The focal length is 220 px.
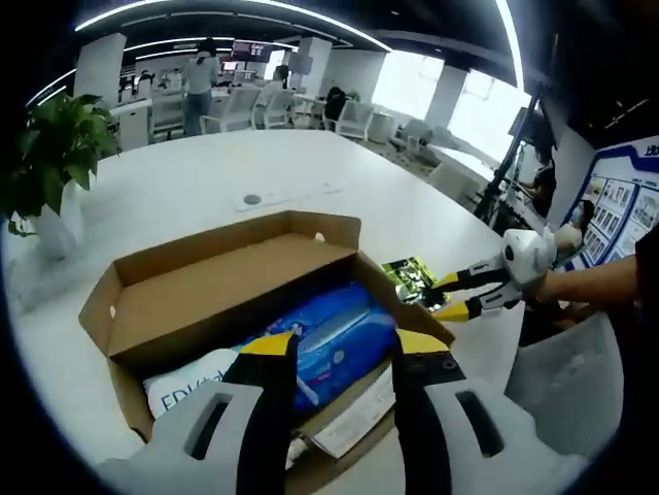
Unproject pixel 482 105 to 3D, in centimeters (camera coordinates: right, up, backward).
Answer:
(321.0, 299.8, -340.3)

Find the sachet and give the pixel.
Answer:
(412,278)

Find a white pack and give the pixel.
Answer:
(191,387)

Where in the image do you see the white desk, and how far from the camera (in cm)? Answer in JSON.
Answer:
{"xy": [206, 186], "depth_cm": 43.8}

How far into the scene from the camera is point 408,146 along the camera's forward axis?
12.988ft

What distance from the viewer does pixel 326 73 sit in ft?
17.50

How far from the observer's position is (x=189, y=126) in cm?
183.8

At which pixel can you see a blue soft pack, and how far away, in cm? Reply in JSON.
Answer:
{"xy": [335, 345], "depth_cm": 18.9}

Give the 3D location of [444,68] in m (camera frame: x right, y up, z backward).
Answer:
(2.518, 4.082, -3.547)

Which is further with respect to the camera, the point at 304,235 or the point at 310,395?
the point at 304,235

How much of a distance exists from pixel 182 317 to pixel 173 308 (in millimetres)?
24

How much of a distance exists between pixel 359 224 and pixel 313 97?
13.413 feet

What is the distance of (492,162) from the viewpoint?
3594mm

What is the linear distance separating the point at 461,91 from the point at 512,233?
17.722ft

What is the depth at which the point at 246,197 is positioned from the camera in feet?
1.44

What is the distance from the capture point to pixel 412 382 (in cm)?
6.1

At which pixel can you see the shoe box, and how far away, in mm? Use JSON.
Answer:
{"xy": [242, 309], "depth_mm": 171}

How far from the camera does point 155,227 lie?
301mm

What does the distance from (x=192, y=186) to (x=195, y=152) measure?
256mm

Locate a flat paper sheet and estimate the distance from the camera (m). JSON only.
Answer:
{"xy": [355, 418], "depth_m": 0.134}

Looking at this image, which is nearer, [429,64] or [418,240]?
[418,240]

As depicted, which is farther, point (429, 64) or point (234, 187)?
point (429, 64)

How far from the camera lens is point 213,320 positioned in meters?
0.15
